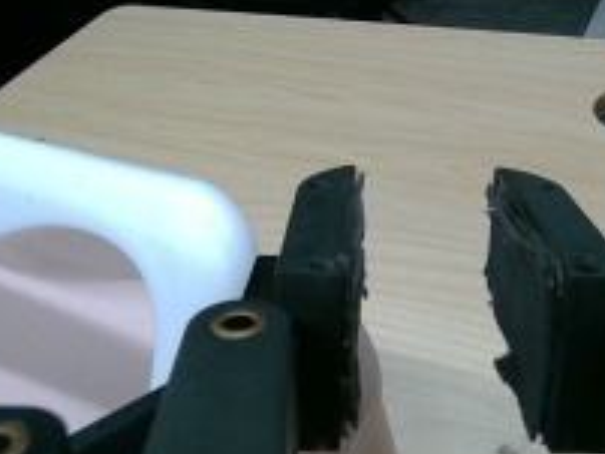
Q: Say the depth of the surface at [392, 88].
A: around 48.8 cm
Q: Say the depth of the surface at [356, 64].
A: around 52.5 cm
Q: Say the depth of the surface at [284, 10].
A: around 173.4 cm
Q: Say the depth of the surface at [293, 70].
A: around 54.0 cm
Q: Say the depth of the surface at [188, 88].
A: around 55.7 cm
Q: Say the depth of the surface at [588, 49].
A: around 46.4 cm
